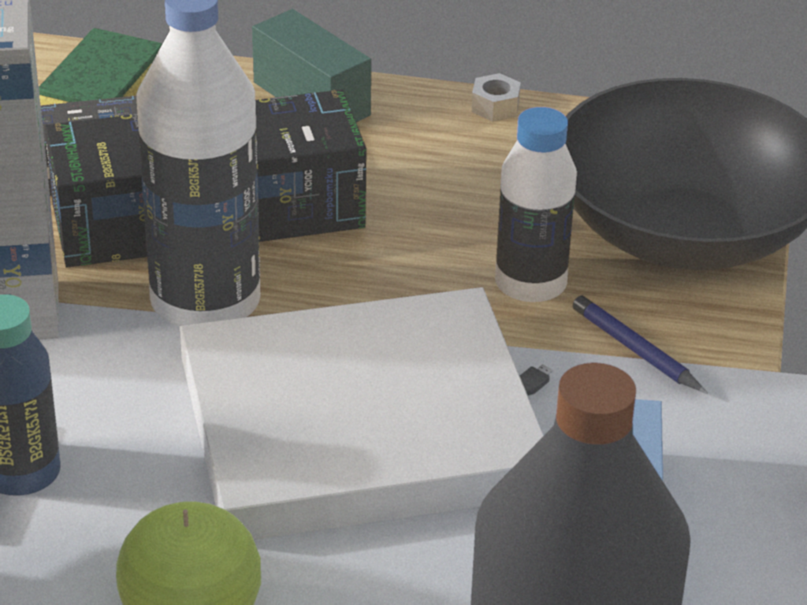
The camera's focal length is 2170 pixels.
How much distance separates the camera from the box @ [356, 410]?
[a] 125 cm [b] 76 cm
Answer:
a
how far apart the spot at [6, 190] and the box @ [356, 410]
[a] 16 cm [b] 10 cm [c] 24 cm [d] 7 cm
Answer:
c
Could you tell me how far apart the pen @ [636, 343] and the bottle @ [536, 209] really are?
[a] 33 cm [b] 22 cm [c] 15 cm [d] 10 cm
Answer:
d
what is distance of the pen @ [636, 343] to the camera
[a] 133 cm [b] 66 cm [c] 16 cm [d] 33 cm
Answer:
a
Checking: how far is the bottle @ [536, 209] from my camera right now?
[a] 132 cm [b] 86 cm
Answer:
a
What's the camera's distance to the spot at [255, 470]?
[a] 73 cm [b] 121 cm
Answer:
b
